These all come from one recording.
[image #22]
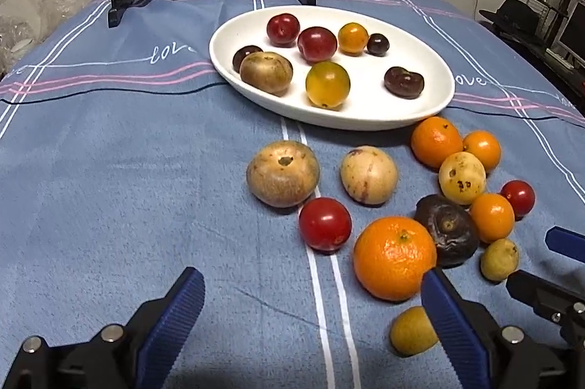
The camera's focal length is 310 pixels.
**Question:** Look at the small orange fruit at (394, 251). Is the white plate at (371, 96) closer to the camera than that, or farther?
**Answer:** Farther.

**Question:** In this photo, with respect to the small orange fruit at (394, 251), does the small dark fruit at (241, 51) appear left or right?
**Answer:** Left.

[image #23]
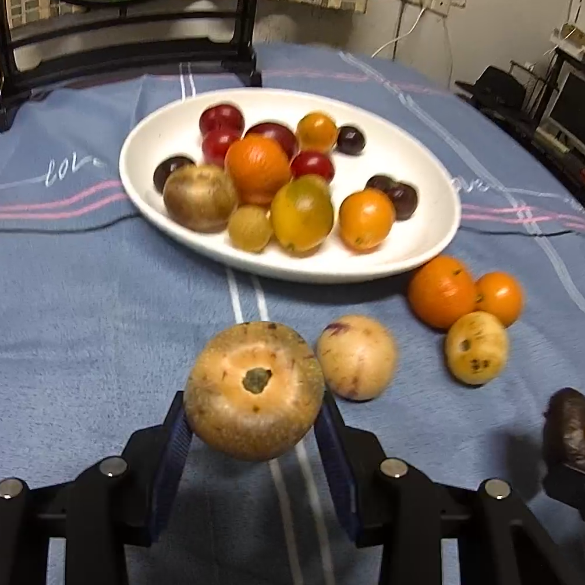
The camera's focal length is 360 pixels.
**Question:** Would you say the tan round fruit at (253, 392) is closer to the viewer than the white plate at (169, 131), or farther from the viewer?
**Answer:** Closer.

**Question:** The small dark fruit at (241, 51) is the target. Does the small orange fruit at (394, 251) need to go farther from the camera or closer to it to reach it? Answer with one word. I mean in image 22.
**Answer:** Farther.

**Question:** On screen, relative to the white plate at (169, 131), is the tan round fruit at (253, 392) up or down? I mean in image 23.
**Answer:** Down.

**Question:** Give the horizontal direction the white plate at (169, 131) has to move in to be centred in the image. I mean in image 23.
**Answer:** Right.

